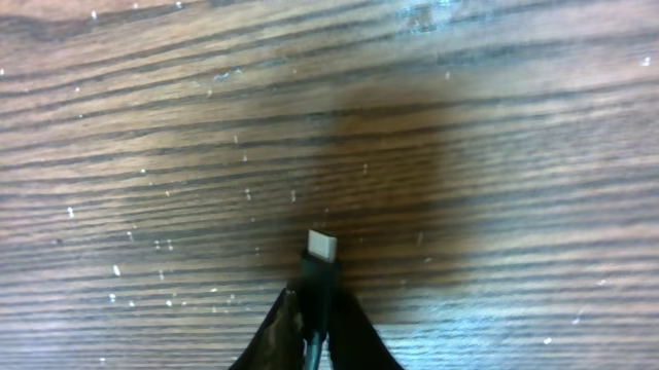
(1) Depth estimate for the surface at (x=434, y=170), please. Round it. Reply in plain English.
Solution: Measured from the camera, the surface at (x=434, y=170) is 9 centimeters away.
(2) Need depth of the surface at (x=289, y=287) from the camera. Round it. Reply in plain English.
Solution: The range from the camera to the surface at (x=289, y=287) is 10 centimeters.
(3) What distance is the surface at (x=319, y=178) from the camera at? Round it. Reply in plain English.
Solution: The surface at (x=319, y=178) appears at a camera distance of 9 centimeters.
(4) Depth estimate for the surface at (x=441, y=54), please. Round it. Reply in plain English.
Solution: In camera coordinates, the surface at (x=441, y=54) has a depth of 8 centimeters.
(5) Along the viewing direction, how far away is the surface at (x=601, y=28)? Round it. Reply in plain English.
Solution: The range from the camera to the surface at (x=601, y=28) is 7 centimeters.
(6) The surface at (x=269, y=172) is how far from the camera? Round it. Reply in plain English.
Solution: The surface at (x=269, y=172) appears at a camera distance of 9 centimeters.
